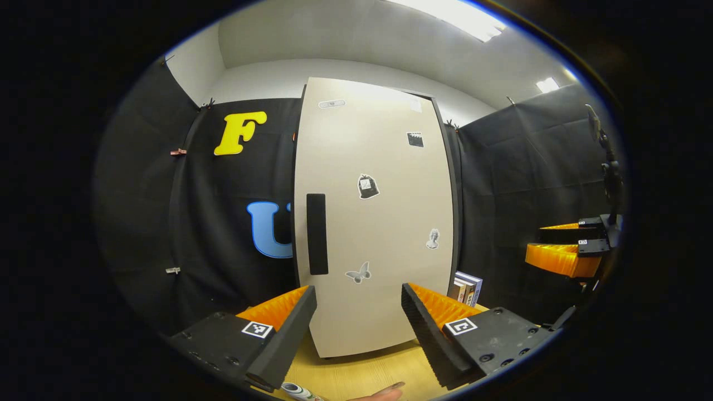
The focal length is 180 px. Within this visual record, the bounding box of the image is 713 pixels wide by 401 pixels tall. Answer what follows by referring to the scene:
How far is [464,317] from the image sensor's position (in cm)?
7.2

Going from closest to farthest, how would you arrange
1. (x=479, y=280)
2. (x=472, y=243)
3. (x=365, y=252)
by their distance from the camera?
(x=365, y=252), (x=479, y=280), (x=472, y=243)

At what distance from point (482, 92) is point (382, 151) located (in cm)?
223.7

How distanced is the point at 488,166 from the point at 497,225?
0.461 meters

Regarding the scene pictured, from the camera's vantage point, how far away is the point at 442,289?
14.07 inches

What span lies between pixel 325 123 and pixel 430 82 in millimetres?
1752

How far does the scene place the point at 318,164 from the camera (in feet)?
1.159

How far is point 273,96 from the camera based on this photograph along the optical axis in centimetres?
86.0

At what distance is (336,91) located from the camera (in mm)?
383

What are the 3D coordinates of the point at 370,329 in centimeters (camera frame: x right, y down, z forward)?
(3.7, 34.4, 32.5)

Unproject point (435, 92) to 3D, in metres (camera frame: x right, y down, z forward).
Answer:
(0.782, -1.224, 1.300)

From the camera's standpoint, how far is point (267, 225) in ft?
2.473

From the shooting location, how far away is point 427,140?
1.263 feet

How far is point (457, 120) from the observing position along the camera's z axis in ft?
4.244

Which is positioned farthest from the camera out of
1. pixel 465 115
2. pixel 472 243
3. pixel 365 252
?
pixel 465 115

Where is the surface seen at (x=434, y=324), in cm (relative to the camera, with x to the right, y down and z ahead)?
(4.7, 8.2, 7.4)

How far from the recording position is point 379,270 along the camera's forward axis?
344 mm

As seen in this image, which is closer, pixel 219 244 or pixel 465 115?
pixel 219 244

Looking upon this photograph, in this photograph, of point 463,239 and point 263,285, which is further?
point 463,239

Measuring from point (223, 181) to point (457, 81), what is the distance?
2377 mm

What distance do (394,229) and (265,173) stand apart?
2.323ft

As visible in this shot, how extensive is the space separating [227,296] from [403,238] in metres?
0.977

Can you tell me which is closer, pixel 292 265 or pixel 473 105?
pixel 292 265
